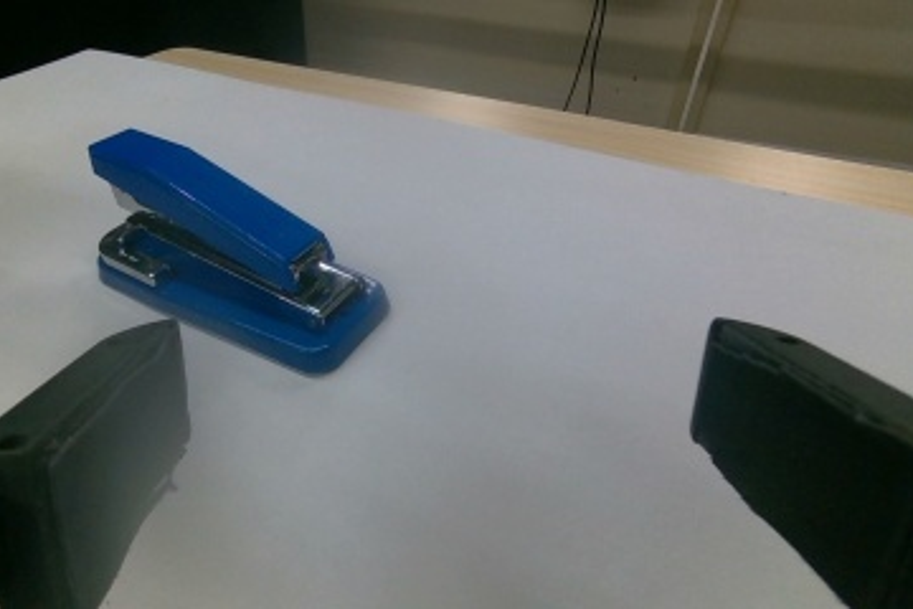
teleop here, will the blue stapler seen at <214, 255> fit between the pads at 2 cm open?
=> Nope.
